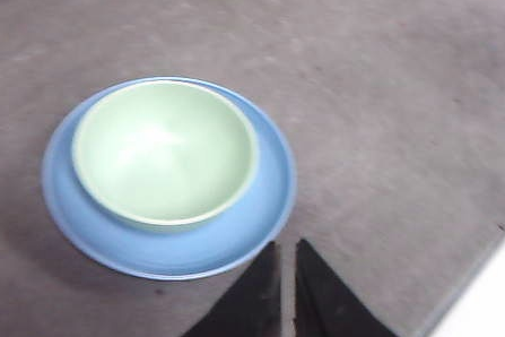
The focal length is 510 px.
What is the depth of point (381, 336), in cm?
8.0
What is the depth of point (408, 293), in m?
0.427
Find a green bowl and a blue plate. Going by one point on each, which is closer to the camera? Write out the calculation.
Green bowl: pixel (165, 149), depth ~ 45.6 cm
Blue plate: pixel (218, 244), depth ~ 41.2 cm
Comparison: 41.2 < 45.6
Closer: blue plate
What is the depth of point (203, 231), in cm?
41.7
